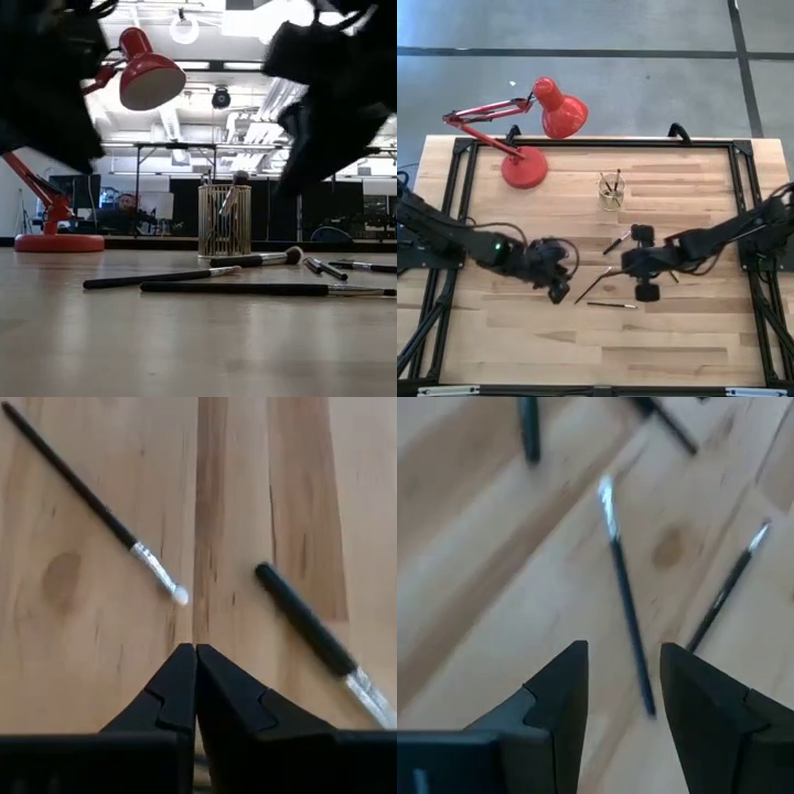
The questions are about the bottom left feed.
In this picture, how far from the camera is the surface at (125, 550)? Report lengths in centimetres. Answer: 17.9 centimetres
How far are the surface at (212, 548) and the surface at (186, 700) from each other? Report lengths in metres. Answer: 0.131 metres
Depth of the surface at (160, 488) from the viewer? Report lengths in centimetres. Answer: 19.4 centimetres
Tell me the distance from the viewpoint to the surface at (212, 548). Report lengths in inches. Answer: 7.6 inches
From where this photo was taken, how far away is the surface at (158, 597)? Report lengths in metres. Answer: 0.177 metres
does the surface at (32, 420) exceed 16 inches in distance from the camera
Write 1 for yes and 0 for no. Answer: 0
